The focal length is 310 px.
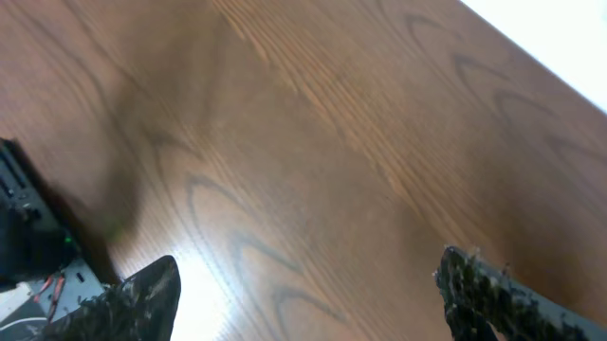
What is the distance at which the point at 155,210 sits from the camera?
44.7 cm

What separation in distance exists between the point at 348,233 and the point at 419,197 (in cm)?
12.0

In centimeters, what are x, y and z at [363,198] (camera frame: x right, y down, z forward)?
(9.3, 4.3, 45.5)

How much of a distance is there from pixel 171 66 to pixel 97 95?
12.6 centimetres

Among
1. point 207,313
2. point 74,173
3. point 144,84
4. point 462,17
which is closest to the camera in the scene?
point 207,313

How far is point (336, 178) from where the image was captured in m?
0.46

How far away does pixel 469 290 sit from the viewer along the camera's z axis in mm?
80

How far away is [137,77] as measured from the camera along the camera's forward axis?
50.4 cm

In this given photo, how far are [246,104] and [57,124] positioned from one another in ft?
0.98

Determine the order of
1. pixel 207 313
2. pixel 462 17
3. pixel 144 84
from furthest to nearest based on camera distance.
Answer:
pixel 462 17
pixel 144 84
pixel 207 313

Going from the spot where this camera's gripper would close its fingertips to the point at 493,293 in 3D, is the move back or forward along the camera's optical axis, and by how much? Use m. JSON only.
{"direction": "back", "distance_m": 0.023}

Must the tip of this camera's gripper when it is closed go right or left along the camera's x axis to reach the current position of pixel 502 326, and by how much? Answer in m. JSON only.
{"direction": "right", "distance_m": 0.045}

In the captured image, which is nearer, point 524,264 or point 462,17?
point 524,264

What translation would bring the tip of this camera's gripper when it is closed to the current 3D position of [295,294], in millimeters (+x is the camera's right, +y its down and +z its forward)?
(-7, 136, 325)

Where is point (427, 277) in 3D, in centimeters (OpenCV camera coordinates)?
(17.6, 15.1, 42.7)

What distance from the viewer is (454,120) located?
19.33 inches

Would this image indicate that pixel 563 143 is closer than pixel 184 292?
No

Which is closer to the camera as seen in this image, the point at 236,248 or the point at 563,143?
the point at 236,248

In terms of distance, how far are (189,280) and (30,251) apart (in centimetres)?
18.5

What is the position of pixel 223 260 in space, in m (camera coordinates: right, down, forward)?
(-0.108, 0.127, 0.430)

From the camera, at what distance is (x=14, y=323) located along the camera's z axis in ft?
1.24

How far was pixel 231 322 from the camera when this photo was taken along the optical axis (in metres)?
0.41

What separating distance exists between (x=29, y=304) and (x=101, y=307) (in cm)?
45.7

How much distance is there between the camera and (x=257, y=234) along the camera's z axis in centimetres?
44.0

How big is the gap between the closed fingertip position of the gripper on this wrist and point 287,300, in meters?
0.35

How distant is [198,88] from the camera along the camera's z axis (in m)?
0.50

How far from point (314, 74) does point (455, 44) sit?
253 millimetres
